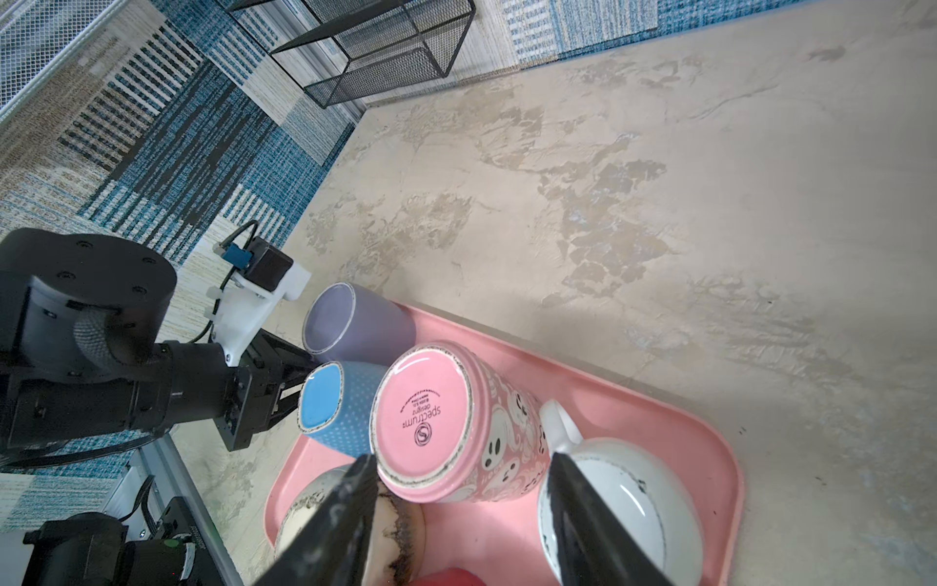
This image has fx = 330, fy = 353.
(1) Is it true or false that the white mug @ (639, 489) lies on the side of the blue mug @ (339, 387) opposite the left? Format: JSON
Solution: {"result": "true"}
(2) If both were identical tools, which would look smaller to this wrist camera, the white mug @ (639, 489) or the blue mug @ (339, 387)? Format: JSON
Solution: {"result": "the blue mug"}
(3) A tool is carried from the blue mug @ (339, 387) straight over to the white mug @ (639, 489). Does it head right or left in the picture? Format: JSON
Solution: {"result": "right"}
